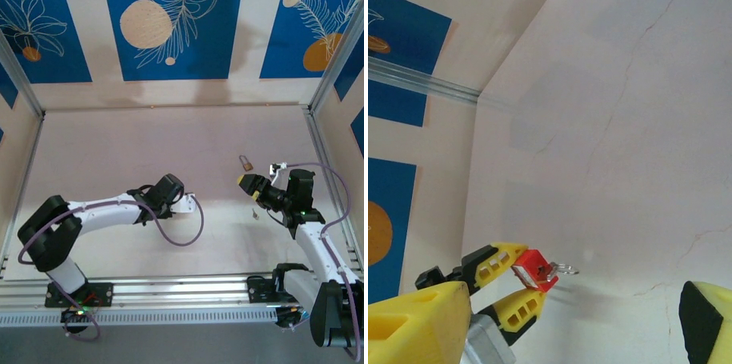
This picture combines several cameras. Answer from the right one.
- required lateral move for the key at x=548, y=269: Left
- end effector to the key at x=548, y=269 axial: 6.3 inches
